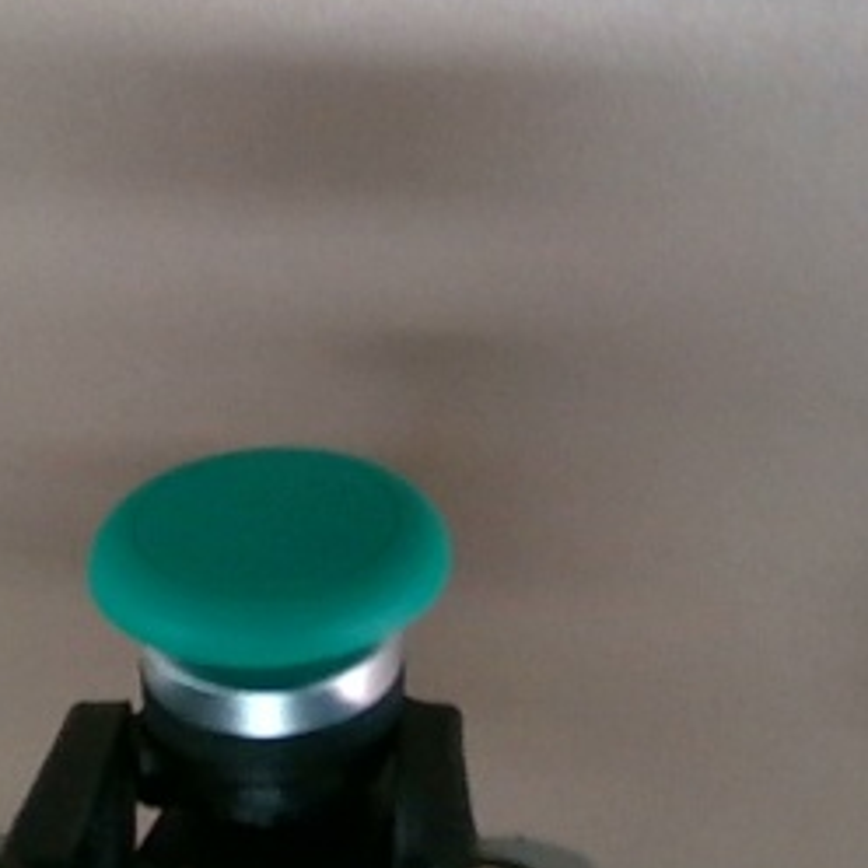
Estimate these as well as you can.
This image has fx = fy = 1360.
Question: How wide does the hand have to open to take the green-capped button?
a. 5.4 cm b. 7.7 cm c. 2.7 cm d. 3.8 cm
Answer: d

